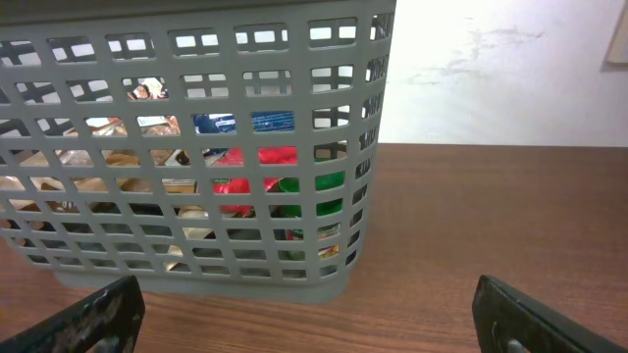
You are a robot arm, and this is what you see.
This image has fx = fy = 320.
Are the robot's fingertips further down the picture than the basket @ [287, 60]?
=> yes
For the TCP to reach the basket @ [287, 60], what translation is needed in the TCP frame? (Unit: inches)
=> 0.5 inches left / 2.2 inches up / 4.1 inches forward
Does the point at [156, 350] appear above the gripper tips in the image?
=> no
